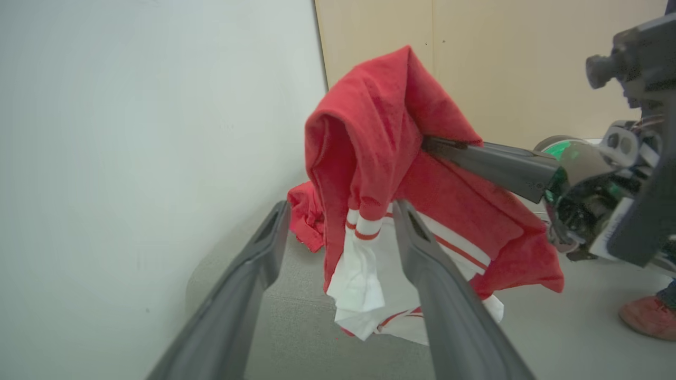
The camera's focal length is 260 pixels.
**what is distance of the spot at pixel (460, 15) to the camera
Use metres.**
1.086 m

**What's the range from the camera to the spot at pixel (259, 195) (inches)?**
34.3 in

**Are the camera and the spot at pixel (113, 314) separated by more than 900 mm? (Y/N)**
N

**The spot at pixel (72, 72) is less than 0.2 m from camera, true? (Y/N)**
N

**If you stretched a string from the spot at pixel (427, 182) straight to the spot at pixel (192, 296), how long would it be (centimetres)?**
47.2 cm

